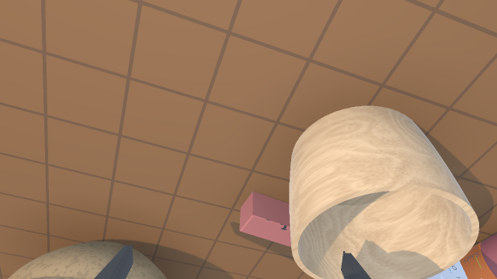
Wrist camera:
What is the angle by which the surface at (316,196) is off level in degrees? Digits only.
90
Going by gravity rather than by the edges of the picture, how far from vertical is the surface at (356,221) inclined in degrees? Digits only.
5
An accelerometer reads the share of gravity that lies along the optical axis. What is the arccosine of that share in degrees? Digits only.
41
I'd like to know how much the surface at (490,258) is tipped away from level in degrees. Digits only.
89
